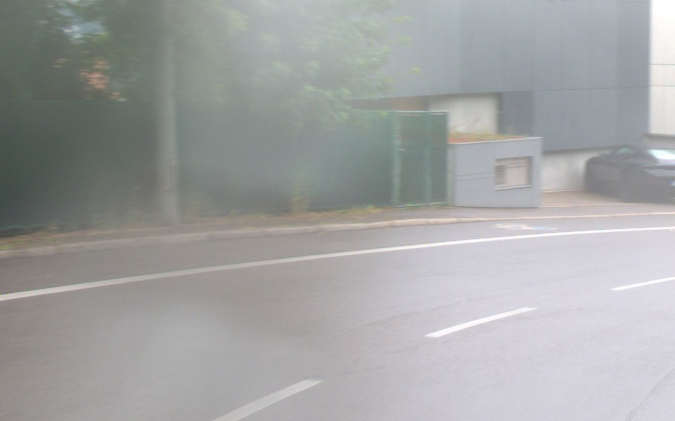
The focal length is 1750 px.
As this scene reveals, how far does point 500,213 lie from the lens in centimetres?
3184

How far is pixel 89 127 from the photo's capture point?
23.9 m

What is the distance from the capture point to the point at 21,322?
14.1m

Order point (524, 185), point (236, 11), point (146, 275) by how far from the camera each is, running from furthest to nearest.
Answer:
point (524, 185) > point (236, 11) > point (146, 275)

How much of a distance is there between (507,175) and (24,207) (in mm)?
13290

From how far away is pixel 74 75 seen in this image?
27.3m

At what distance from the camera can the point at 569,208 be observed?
3476cm

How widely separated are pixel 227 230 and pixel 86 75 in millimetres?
4159

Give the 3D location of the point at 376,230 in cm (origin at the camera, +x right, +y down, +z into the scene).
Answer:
(59, 31, 2701)

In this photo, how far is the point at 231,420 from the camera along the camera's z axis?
9714mm

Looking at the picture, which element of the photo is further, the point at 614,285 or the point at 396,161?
the point at 396,161

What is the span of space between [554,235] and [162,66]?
6873 millimetres

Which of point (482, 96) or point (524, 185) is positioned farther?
point (482, 96)

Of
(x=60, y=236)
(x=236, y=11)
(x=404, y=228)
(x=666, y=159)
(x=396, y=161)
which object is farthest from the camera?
(x=666, y=159)

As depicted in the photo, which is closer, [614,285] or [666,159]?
[614,285]

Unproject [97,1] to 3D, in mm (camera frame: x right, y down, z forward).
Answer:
(-3878, -3356, 28437)

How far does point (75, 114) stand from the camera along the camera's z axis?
23501mm

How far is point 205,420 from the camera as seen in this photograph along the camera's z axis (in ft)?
31.8

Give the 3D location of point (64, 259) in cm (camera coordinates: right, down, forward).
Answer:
(-311, 56, 2017)

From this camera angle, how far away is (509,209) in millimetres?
32772

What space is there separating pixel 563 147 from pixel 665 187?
3634mm

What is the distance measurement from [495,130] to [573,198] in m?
2.37

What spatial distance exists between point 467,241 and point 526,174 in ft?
29.3
